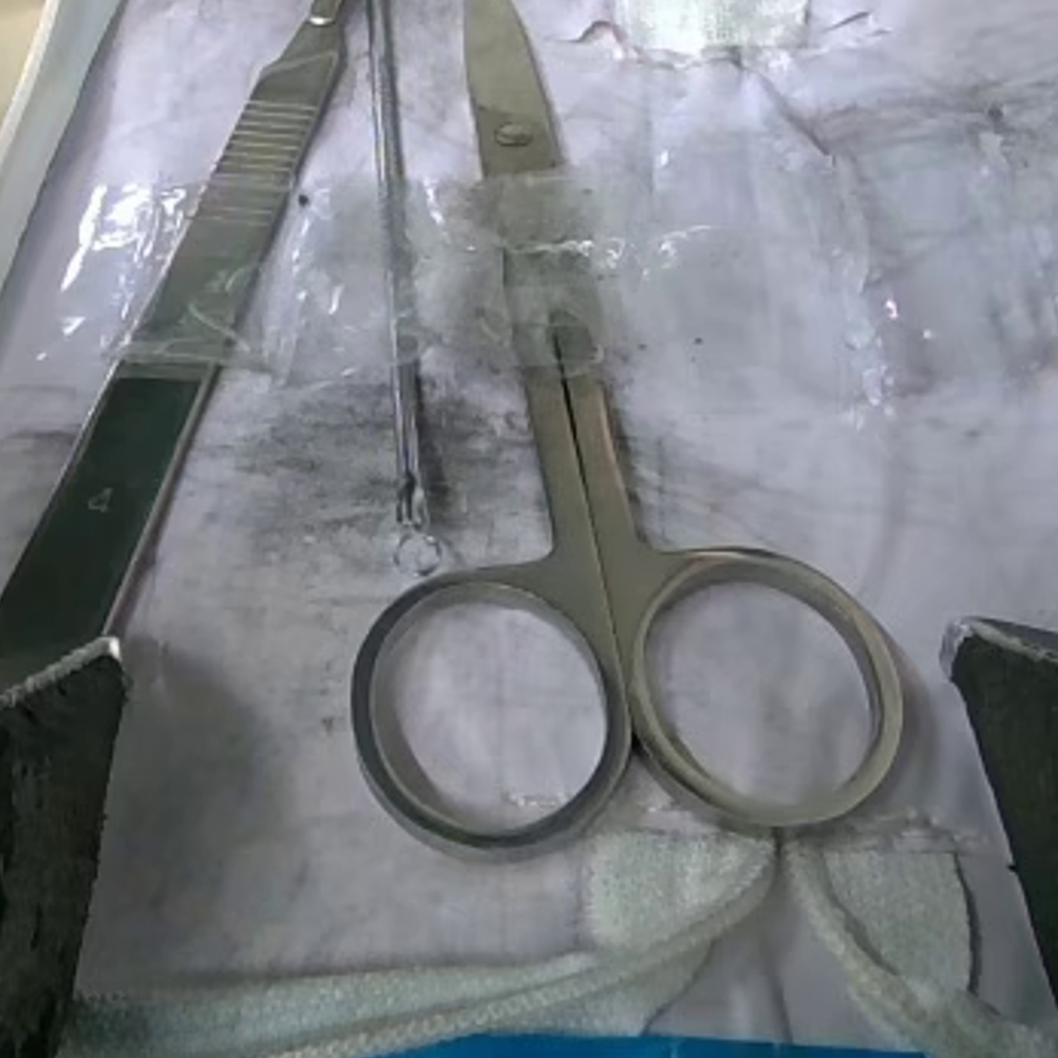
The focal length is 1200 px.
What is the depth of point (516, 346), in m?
0.121
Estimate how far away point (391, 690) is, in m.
0.101
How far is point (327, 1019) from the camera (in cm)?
8.4
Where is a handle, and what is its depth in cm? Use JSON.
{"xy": [529, 586], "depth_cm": 10.3}
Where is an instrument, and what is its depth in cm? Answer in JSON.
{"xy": [605, 586], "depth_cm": 10.3}
